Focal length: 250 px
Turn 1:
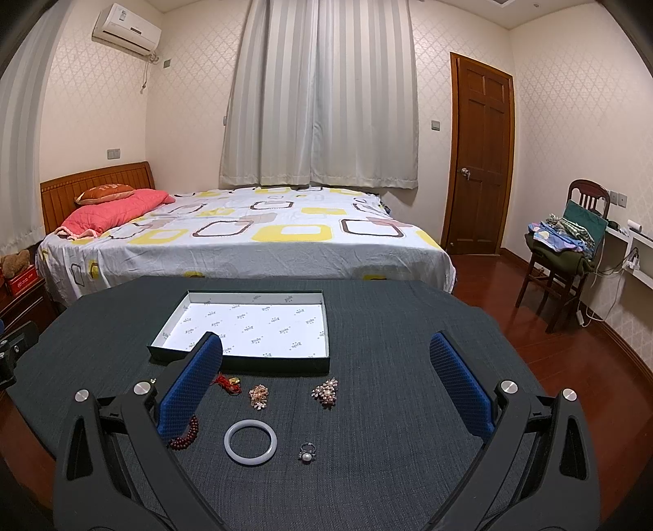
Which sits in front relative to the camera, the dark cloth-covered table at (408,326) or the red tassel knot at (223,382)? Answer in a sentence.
That's the red tassel knot.
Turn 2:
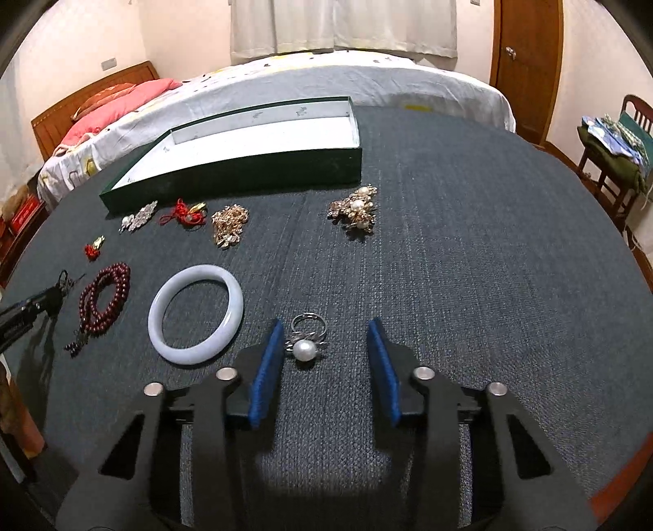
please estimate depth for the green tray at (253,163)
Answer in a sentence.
The depth is 0.202 meters.
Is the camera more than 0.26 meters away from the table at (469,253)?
no
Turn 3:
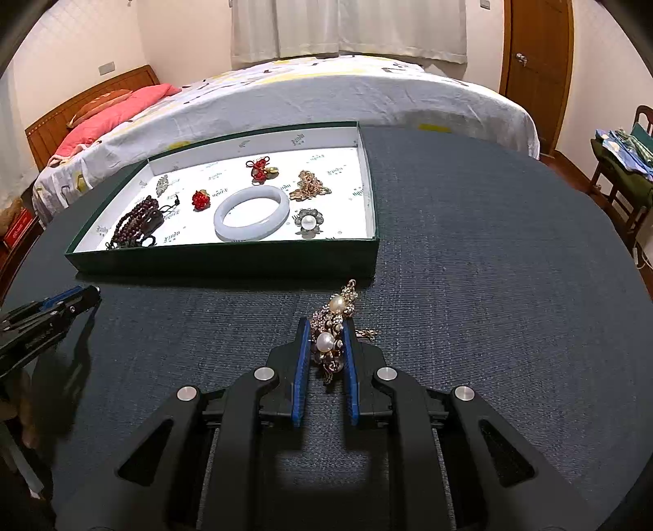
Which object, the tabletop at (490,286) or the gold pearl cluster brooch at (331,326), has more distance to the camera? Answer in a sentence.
That's the tabletop.
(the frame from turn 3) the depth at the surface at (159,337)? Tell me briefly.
About 0.140 meters from the camera.
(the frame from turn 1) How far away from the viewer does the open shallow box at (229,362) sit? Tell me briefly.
Close to 0.360 meters.
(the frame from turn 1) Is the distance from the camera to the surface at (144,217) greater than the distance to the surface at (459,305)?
yes
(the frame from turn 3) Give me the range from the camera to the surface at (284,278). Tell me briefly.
About 0.164 meters from the camera.
